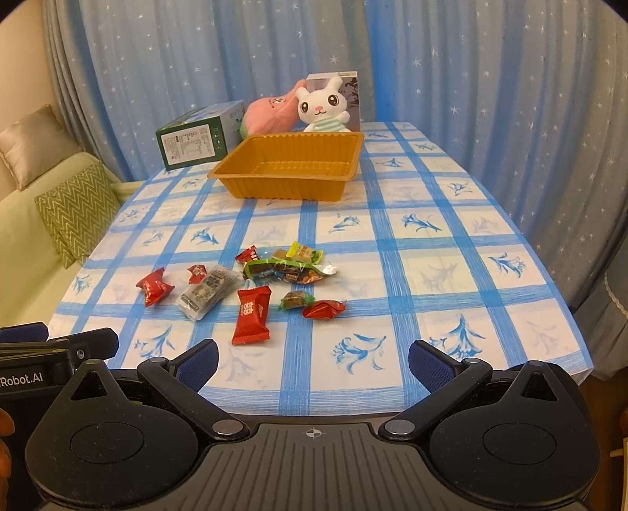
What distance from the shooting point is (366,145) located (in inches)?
27.28

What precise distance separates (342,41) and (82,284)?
0.93 meters

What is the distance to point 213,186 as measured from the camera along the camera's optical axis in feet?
2.02

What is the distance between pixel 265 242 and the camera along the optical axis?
1.465 feet

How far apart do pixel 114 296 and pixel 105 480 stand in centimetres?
45.5

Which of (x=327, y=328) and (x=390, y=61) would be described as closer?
(x=327, y=328)

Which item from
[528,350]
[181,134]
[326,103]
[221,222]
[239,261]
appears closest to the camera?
[528,350]

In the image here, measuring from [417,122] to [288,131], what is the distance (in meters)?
0.44

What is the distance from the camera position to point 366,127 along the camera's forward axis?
0.82 m

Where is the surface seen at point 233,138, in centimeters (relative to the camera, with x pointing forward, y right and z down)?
(75.7, -22.7, -38.0)

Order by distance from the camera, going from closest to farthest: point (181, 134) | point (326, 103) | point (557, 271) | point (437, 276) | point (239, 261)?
point (437, 276) < point (239, 261) < point (326, 103) < point (181, 134) < point (557, 271)

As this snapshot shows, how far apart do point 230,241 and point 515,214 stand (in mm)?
1084

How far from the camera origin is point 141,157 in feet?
4.11

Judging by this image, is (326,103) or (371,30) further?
(371,30)

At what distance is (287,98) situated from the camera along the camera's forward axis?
0.71 metres

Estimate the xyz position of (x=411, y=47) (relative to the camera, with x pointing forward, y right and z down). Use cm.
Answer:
(69.1, 31.0, -70.8)

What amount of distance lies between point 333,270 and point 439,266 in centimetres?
14.4

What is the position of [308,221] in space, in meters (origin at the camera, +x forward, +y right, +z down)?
(0.475, -0.008, -0.083)

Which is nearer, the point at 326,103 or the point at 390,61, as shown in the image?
the point at 326,103

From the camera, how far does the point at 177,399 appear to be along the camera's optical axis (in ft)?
0.21

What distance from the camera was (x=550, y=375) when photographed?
0.206 feet

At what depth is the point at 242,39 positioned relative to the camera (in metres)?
0.78

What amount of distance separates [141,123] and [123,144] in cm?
18.7
